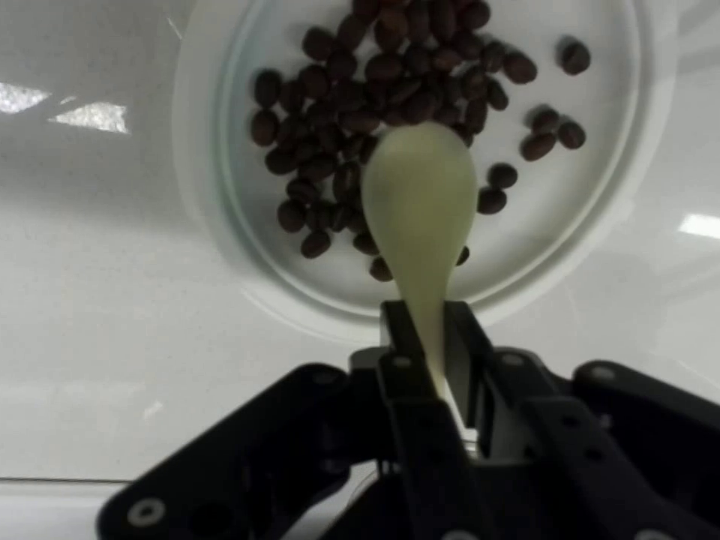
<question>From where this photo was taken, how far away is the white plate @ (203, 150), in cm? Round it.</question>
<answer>In camera coordinates, the white plate @ (203, 150) has a depth of 16cm.</answer>
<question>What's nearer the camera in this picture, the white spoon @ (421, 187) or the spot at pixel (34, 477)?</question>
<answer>The nearer to the camera, of the white spoon @ (421, 187) and the spot at pixel (34, 477), is the white spoon @ (421, 187).</answer>
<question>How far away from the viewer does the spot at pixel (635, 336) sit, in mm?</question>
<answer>Relative to the camera, the spot at pixel (635, 336) sits at a depth of 246mm.</answer>
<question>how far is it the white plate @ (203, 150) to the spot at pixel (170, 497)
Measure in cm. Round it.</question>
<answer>The segment joining the white plate @ (203, 150) and the spot at pixel (170, 497) has a length of 11cm.</answer>
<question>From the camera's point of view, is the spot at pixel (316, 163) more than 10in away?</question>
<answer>no</answer>
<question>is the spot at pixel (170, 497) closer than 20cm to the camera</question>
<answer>yes</answer>
